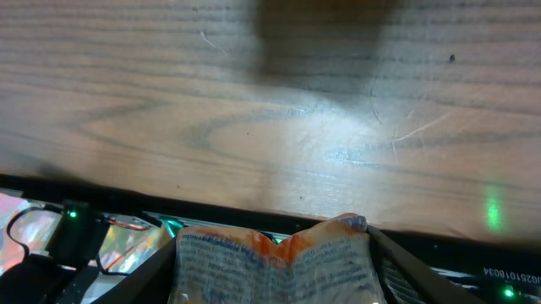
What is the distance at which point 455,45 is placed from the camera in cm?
8.1

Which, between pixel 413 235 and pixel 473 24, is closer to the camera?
pixel 473 24

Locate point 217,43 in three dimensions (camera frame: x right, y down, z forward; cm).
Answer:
(-1.9, -4.0, 10.1)

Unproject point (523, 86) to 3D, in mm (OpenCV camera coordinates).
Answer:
(84, -21, 89)

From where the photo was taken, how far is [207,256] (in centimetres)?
7.8

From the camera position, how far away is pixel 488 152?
0.124 metres

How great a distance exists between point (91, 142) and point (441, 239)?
0.319 meters

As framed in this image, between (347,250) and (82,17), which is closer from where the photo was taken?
(347,250)

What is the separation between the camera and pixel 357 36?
0.283 ft

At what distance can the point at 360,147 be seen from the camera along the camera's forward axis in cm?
14.4

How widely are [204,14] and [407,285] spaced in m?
0.099

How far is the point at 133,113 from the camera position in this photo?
6.42 inches

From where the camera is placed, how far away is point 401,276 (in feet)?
0.225

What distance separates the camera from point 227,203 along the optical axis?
300 millimetres

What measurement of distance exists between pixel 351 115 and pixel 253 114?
0.047 meters

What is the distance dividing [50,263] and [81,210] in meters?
0.069

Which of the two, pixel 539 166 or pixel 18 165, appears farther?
pixel 18 165

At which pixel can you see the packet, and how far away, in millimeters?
[275,263], 82 millimeters
